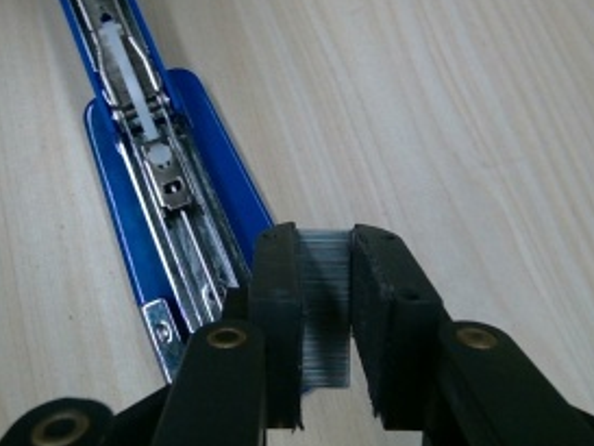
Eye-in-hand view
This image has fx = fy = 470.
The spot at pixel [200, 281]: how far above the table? 19 mm
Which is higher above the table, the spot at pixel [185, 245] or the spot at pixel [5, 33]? The spot at pixel [185, 245]
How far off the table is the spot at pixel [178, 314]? 15 mm
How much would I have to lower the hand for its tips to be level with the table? 70 mm
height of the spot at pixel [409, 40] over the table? 0 mm
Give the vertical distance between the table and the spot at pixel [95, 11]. 32 mm
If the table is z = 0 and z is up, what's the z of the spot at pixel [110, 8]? 32 mm
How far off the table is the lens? 180 mm
